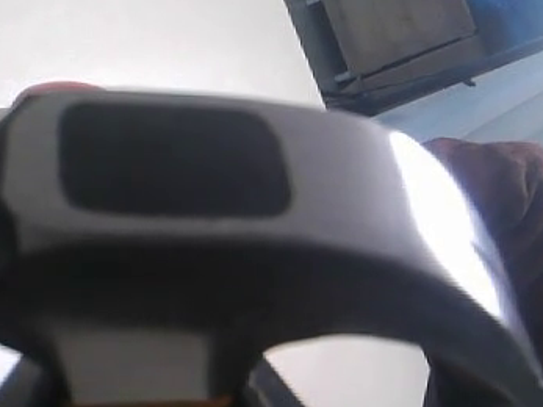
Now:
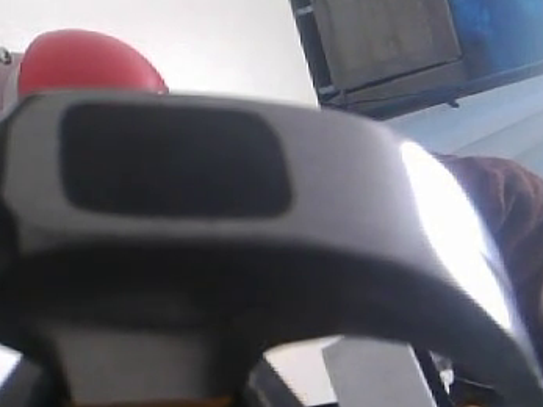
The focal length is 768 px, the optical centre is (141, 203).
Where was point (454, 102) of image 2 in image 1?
[470, 81]
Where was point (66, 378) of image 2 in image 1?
on the gripper
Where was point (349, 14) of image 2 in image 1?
out of view
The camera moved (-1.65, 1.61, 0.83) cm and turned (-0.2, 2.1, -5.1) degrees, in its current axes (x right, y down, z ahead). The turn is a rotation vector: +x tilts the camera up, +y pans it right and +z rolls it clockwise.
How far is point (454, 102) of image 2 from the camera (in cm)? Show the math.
Same point in image 1: (470, 81)
Lens distortion: small
Corrected for the turn = (470, 81) rotated by (0.2, -2.1, 5.1) degrees = (447, 108)
Disparity in x = 447 - 454 = -7 px, too small to triangulate
Estimated depth ≈ 218.0 cm
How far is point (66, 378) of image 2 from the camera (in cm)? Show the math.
Same point in image 1: it moves with the camera, so can't triangulate
Estimated depth ≈ 7.7 cm
